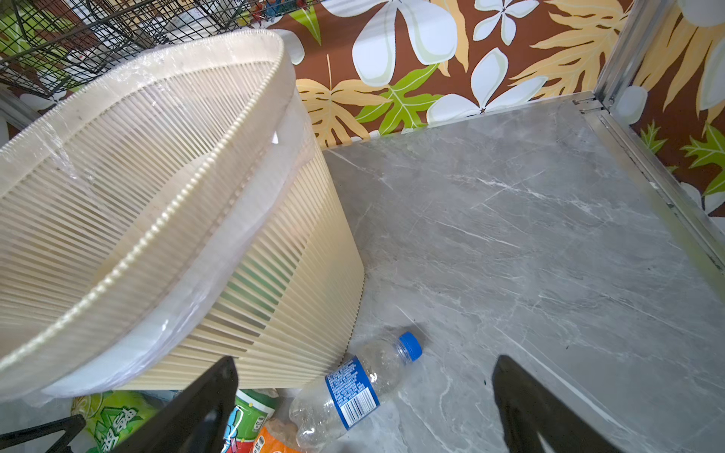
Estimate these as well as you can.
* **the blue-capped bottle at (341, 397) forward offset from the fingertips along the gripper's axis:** 3.9 inches
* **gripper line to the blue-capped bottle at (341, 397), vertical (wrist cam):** down: 7.2 inches
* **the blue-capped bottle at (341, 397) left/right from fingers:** left: 0.8 inches
